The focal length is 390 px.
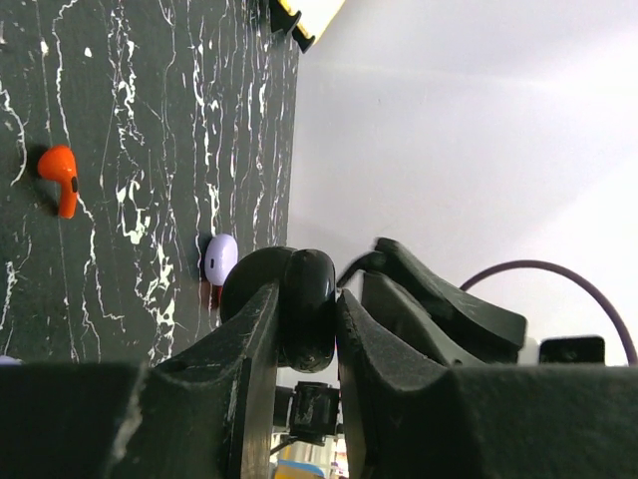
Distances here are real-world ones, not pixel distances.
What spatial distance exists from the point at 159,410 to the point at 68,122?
18.0 centimetres

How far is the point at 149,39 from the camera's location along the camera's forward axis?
0.756 ft

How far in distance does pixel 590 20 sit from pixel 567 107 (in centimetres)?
13.9

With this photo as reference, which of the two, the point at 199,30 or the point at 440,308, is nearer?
the point at 440,308

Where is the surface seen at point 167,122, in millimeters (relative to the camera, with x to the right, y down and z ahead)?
(-98, -82, 265)

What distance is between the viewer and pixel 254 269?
0.514 feet

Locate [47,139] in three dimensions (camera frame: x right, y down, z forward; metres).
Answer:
(-0.112, -0.044, 0.164)

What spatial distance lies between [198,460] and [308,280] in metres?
0.085

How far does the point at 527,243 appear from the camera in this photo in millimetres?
758

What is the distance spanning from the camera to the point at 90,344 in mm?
209

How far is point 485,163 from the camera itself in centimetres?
73.2

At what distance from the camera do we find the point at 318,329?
13.4 centimetres

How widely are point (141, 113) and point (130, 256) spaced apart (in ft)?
0.284

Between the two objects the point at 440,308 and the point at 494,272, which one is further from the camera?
the point at 494,272

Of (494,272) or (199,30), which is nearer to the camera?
(199,30)

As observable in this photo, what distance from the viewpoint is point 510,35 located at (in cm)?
67.5

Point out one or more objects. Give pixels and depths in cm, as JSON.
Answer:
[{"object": "pale purple bud", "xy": [219, 257], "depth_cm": 35.6}, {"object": "red bud", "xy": [60, 180], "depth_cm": 16.2}]

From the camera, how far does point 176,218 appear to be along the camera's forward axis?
0.967 ft
